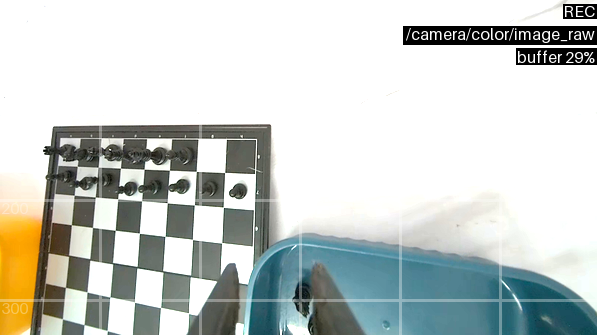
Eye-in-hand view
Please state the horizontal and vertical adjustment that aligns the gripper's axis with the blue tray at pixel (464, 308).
Right by 6.9 inches and down by 5.7 inches
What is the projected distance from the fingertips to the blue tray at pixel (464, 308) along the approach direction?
2.8 inches
